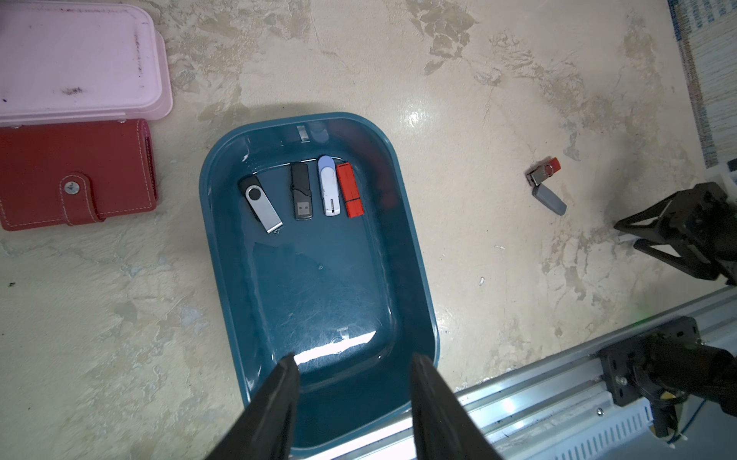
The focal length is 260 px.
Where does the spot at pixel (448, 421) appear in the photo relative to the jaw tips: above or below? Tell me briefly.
In the photo, the spot at pixel (448, 421) is below the jaw tips.
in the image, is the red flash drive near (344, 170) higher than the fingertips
Yes.
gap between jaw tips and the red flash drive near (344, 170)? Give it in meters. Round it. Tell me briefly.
The red flash drive near (344, 170) is 0.21 metres away.
